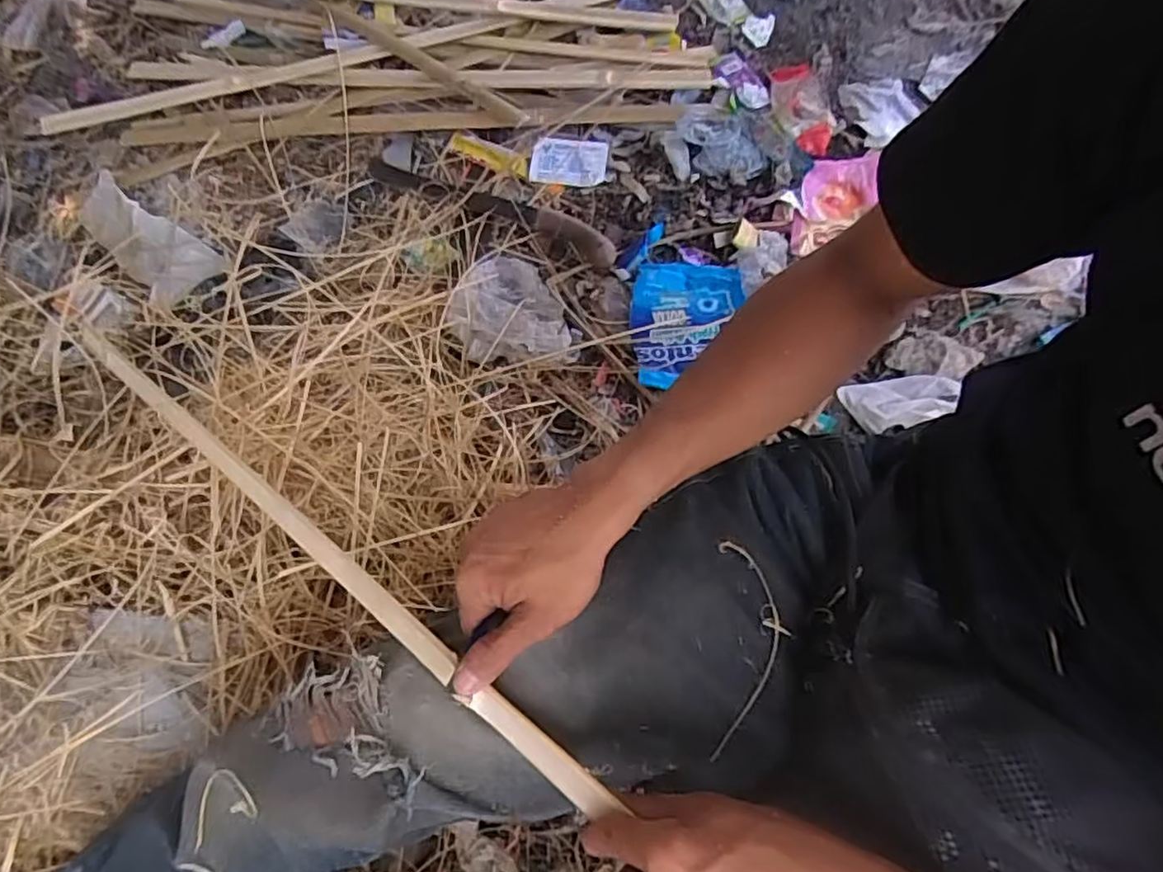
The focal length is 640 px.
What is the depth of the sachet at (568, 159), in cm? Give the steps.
Edge pixels: (529, 159), (607, 165)
Physical span ~ 11.4 cm
Span in the image = sqrt((607 - 529)**2 + (165 - 159)**2) = 78 px
Depth = focal length * physical span / span in the image = 640 * 11.4 / 78 = 93.5 cm
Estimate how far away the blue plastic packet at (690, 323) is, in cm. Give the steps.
Edge pixels: (666, 261), (666, 390)
Physical span ~ 16.4 cm
Span in the image = 390 - 261 = 129 px
Depth = focal length * physical span / span in the image = 640 * 16.4 / 129 = 81.4 cm
